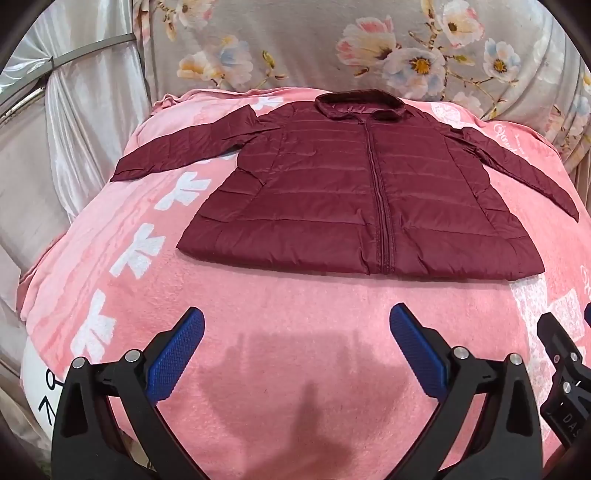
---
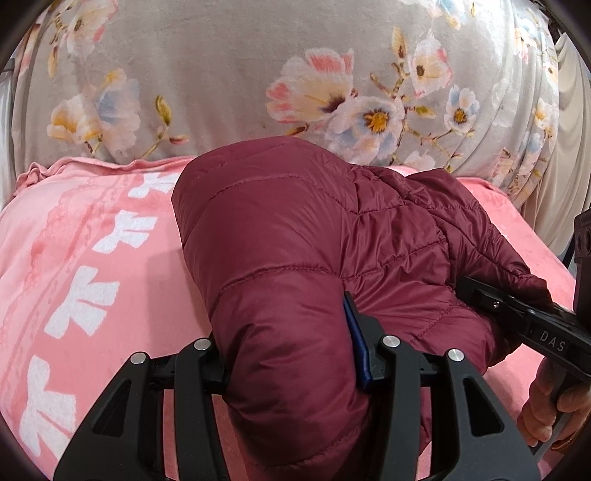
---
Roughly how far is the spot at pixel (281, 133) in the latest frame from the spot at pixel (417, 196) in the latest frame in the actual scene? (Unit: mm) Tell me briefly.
I get 349mm.
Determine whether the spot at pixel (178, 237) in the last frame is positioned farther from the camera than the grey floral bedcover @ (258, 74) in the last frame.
No
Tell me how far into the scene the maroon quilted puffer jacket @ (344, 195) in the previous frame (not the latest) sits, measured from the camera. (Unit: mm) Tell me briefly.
Depth: 289mm.
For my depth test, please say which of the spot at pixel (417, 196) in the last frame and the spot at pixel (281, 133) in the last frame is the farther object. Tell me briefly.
The spot at pixel (281, 133) in the last frame sits farther back.
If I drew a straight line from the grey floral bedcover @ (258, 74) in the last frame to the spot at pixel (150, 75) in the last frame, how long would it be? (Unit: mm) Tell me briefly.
Roughly 221mm.
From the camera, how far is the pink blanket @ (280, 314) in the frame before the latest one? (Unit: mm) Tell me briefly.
Maybe 218mm.
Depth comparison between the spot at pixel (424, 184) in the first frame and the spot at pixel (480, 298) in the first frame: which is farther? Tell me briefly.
That's the spot at pixel (424, 184) in the first frame.
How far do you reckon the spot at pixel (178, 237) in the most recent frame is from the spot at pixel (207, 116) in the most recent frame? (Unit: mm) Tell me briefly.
It's about 268mm.
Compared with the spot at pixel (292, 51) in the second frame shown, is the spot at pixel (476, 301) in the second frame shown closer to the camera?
Yes
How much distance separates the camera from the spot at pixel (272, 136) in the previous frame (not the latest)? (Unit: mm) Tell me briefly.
The depth is 466mm.
